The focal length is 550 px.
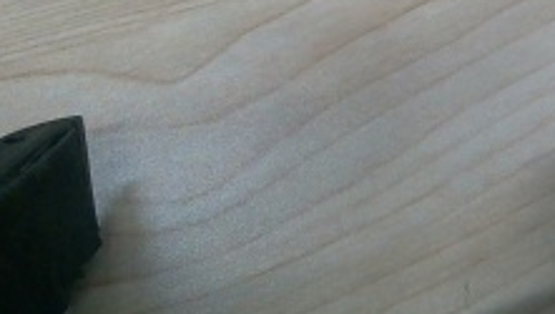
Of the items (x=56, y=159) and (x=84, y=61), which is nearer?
(x=56, y=159)

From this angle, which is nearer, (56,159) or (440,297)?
(56,159)

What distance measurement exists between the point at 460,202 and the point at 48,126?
8.7cm

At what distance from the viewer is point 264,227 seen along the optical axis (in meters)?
0.122

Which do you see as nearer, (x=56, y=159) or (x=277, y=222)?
(x=56, y=159)

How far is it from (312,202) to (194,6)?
60 mm

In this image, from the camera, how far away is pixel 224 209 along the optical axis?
123 mm

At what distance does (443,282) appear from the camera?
0.386 ft

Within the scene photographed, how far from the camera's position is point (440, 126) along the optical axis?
0.423 feet

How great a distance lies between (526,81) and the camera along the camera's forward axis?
133mm

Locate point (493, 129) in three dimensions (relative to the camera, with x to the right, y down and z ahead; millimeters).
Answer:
(52, -7, 129)

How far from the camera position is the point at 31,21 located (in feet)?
0.456

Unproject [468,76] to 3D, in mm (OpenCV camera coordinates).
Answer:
(48, -20, 133)

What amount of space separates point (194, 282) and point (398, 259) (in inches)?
1.73

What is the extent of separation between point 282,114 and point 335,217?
0.091 feet

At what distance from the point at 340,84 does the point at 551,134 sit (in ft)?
0.173

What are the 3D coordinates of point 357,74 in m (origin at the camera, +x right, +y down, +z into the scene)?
(0.020, -0.021, 0.133)

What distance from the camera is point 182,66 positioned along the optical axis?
13.5cm

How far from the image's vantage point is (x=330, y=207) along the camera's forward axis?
12.3cm

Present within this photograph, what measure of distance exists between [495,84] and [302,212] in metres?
0.059

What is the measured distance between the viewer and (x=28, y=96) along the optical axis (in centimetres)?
13.2
